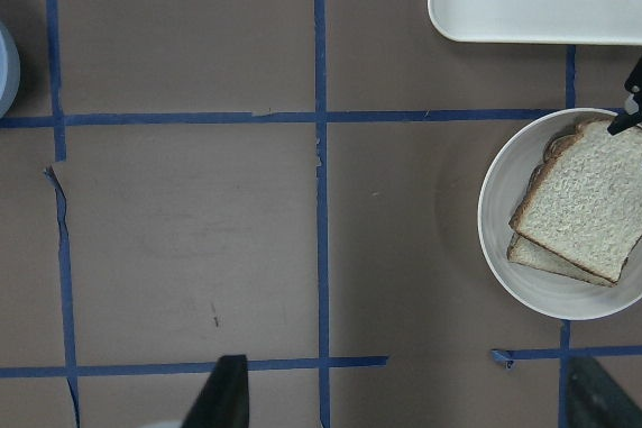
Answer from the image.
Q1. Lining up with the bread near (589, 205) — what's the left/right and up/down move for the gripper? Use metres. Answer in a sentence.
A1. To line the gripper up with the bread near (589, 205), it should move 0.189 m to the right and 0.002 m up.

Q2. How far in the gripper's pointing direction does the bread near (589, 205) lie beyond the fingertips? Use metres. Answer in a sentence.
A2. Projected onto the approach axis, the distance from the fingertips to the bread near (589, 205) comes to 0.311 m.

